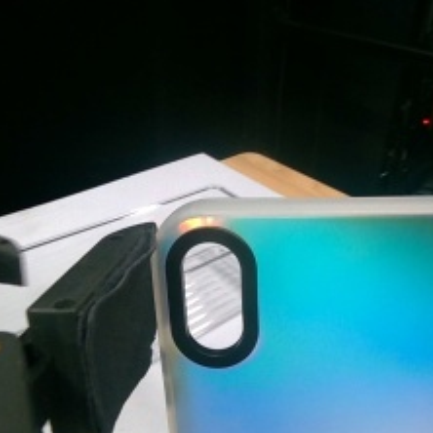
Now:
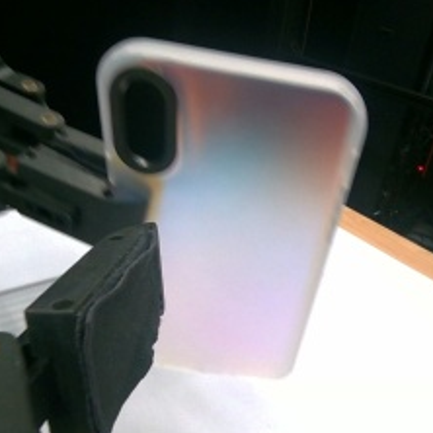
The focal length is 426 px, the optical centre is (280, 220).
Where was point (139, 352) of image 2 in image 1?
on the gripper
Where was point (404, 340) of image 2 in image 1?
hidden
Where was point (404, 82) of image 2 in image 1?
[400, 34]
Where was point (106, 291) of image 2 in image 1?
on the gripper
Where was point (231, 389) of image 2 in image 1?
hidden
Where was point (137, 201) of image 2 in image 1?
hidden
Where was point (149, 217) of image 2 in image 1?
hidden
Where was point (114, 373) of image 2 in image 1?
on the gripper
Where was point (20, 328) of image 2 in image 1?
out of view
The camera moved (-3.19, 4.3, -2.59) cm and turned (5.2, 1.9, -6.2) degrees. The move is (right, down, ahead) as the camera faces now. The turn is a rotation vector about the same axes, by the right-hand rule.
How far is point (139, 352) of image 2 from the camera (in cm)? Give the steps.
Same point in image 1: it moves with the camera, so can't triangulate
Estimated depth ≈ 7.7 cm
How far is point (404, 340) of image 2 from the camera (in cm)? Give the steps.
Same point in image 1: hidden, so can't triangulate
Estimated depth ≈ 36.8 cm
